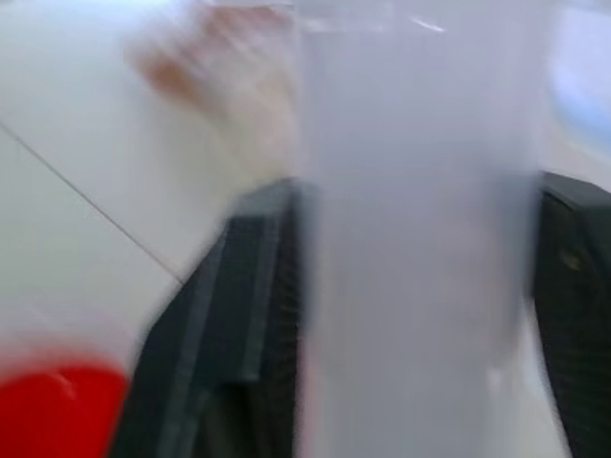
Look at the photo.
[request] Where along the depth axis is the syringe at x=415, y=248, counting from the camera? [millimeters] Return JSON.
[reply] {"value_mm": 88}
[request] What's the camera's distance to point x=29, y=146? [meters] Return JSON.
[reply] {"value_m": 0.514}
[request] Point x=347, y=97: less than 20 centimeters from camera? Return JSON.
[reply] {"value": true}
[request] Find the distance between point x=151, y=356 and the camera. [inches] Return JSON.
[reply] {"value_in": 2.7}
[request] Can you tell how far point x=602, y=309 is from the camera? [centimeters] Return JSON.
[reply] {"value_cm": 6.8}
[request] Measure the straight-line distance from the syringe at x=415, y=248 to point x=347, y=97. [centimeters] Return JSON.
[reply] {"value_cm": 2.2}
